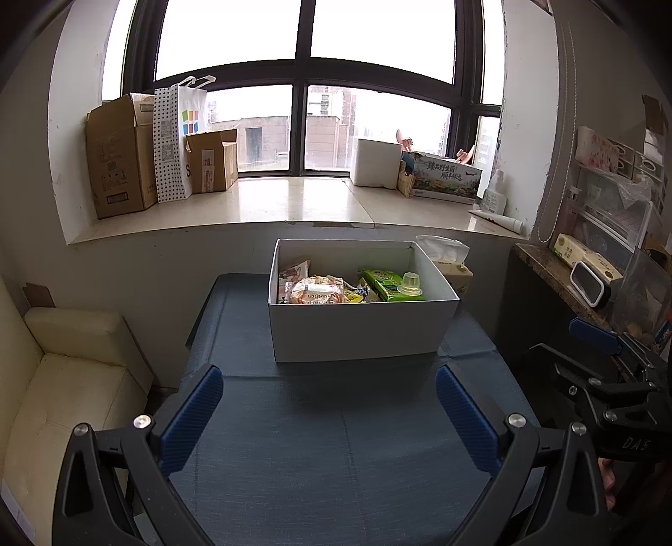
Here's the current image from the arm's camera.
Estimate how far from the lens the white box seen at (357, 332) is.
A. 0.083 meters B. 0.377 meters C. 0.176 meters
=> B. 0.377 meters
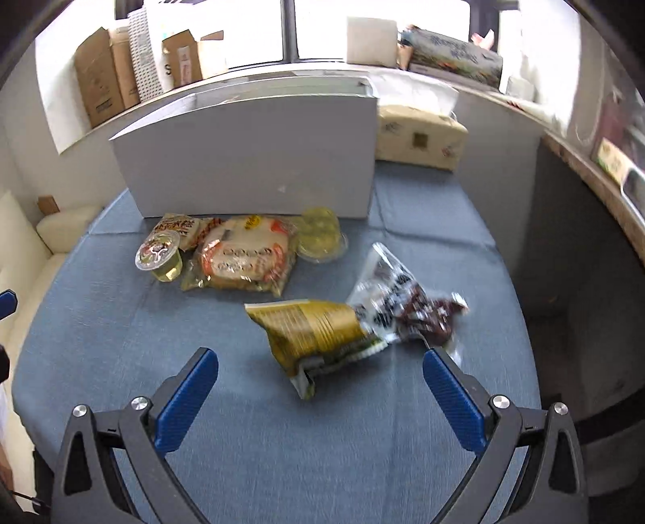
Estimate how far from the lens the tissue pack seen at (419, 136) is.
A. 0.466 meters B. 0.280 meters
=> B. 0.280 meters
